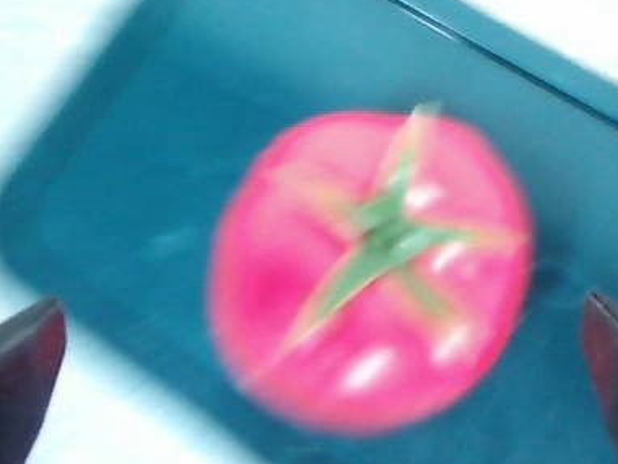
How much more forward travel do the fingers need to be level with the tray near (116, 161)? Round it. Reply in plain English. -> Around 0.13 meters to go.
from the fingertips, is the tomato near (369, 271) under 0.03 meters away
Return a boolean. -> false
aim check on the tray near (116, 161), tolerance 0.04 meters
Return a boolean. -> false
